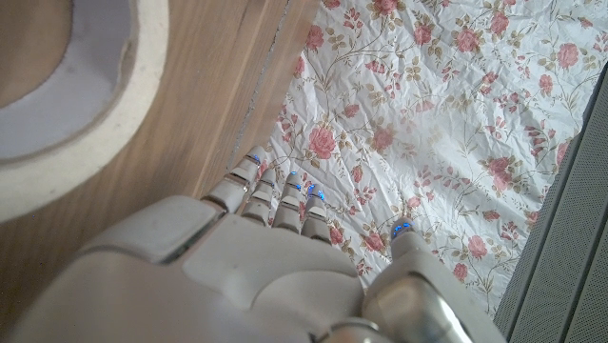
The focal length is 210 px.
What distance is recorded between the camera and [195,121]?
198 mm

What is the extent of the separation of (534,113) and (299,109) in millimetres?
657

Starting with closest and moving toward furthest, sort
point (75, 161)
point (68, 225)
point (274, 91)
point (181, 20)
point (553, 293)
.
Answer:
point (75, 161) < point (68, 225) < point (181, 20) < point (274, 91) < point (553, 293)

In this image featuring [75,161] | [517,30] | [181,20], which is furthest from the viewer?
[517,30]

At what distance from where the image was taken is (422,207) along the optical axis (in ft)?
1.996

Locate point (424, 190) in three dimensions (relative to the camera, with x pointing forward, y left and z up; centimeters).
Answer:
(61.3, -35.4, -5.1)

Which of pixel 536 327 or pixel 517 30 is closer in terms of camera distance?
pixel 517 30

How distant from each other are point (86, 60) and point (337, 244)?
1.956 feet

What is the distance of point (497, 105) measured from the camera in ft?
1.937

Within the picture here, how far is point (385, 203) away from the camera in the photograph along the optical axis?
1.966 feet

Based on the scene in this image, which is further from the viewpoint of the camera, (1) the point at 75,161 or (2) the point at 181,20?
(2) the point at 181,20

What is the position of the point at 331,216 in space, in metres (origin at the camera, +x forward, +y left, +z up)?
(0.601, -0.080, -0.120)

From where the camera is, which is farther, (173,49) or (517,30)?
(517,30)

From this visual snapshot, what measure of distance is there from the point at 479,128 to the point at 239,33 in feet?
2.231

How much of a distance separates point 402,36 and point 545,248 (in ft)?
4.493

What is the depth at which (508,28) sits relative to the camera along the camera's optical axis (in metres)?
0.581

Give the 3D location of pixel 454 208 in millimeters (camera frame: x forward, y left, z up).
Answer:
(617, -445, -101)

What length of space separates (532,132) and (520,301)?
3.525 ft

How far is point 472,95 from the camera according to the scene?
23.32 inches

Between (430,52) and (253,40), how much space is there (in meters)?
0.548

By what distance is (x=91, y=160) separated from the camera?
0.286 feet

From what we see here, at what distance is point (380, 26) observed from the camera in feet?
1.921

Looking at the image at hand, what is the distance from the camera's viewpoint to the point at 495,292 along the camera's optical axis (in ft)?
2.030
